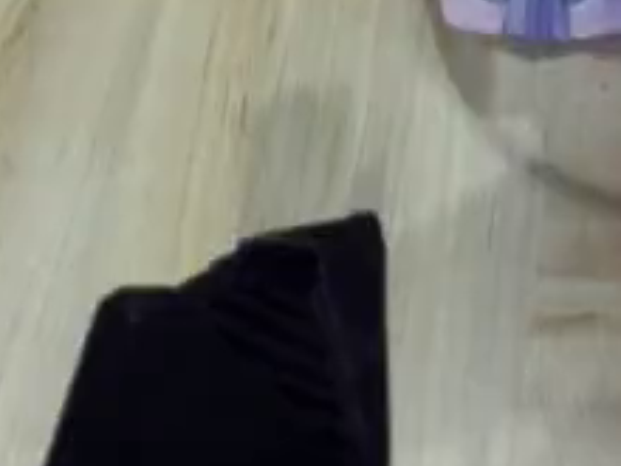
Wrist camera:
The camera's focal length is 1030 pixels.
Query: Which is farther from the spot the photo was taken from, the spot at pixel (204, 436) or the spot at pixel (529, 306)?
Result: the spot at pixel (529, 306)
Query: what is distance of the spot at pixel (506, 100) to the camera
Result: roughly 0.324 m
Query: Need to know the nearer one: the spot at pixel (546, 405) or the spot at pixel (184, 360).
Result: the spot at pixel (184, 360)
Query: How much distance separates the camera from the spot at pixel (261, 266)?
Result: roughly 0.170 m
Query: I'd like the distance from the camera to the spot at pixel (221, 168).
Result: roughly 0.333 m
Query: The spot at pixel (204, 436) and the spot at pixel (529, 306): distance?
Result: roughly 0.185 m
